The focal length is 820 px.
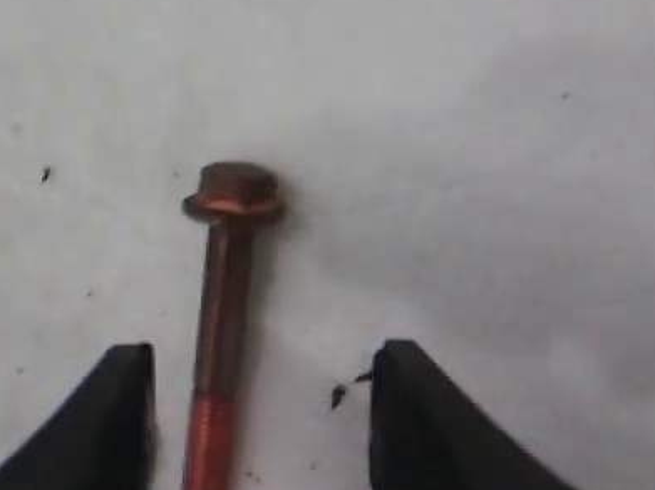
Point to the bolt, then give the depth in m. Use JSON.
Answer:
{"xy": [221, 323], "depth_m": 0.161}

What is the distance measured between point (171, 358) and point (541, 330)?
0.247 ft

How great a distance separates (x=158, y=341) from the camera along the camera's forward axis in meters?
0.175

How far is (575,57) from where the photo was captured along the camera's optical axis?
0.150 meters

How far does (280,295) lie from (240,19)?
0.184 ft

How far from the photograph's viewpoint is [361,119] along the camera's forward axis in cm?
15.8

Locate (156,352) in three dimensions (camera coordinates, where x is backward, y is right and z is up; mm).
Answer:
(-176, -37, -23)

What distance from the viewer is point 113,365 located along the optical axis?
0.344ft

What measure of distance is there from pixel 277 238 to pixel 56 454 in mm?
86

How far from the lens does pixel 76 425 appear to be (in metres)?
0.090

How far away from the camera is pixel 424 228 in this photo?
16.1 centimetres

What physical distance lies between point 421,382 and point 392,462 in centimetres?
1.1

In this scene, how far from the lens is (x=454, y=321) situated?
0.538ft

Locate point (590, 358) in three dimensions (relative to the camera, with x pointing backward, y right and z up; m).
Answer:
(-0.162, 0.049, -0.021)

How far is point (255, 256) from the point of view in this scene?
0.168 m
